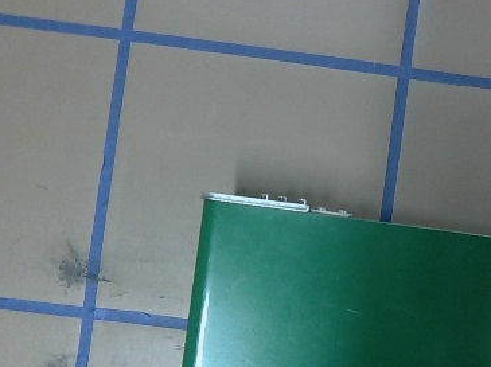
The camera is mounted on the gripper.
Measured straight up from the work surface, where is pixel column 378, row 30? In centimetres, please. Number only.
0.0
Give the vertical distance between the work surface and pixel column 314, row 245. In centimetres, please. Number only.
7.0
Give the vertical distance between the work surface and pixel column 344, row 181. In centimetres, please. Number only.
0.0
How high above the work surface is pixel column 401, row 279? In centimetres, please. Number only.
7.0
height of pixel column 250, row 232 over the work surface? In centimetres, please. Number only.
7.0
